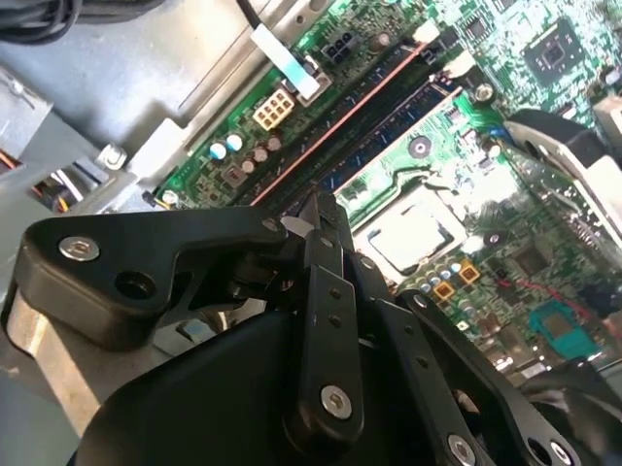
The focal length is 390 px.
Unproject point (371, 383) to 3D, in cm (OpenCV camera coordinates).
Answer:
(1.3, 3.2, 8.0)

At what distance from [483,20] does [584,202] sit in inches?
3.67

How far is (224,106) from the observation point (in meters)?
0.202

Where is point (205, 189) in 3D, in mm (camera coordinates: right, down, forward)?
(-58, -24, 215)

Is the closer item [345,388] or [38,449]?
[345,388]

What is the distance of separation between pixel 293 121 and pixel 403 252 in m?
0.100

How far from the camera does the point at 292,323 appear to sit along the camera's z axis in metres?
0.086

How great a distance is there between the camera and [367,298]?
105 mm

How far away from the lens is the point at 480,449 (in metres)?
0.066

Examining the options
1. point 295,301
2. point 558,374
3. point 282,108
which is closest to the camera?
point 295,301

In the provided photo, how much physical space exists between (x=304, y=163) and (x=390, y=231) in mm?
64

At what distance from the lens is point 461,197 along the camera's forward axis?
0.704ft

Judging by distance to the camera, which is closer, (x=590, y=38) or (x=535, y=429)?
(x=535, y=429)

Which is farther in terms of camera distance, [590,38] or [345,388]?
[590,38]

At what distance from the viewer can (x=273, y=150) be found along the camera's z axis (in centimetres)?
19.3

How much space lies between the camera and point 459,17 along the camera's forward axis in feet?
0.565

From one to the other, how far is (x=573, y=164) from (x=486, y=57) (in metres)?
0.074

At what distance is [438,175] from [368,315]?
13.1 cm

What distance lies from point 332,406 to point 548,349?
228 mm

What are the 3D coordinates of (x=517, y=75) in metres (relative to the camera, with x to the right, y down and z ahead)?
(0.100, -0.076, 0.184)

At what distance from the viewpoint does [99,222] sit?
0.077 m

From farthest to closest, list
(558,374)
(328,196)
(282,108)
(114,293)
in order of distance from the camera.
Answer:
(558,374)
(282,108)
(328,196)
(114,293)

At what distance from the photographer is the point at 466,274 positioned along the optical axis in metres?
0.233
